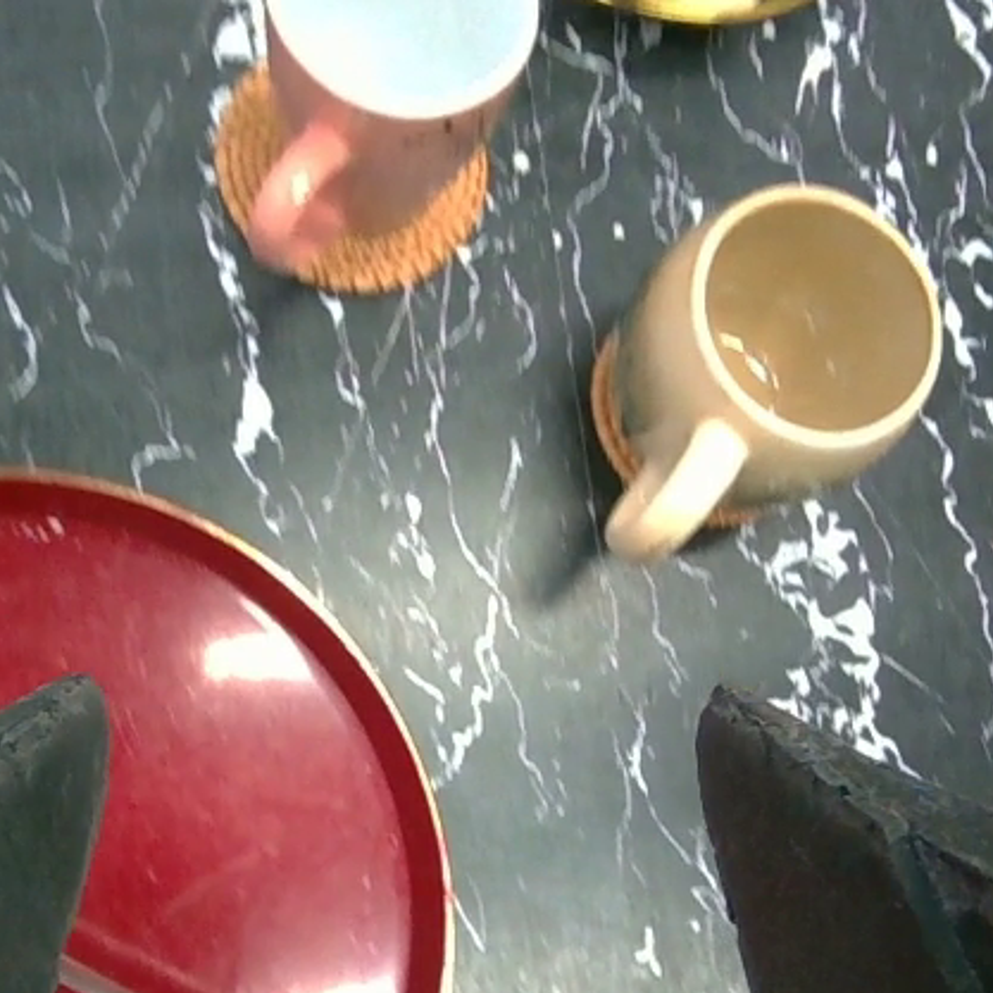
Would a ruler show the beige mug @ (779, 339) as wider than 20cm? no
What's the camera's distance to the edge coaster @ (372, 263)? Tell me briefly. Roughly 39.5cm.
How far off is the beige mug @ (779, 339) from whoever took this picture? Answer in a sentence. The depth is 38.2cm.
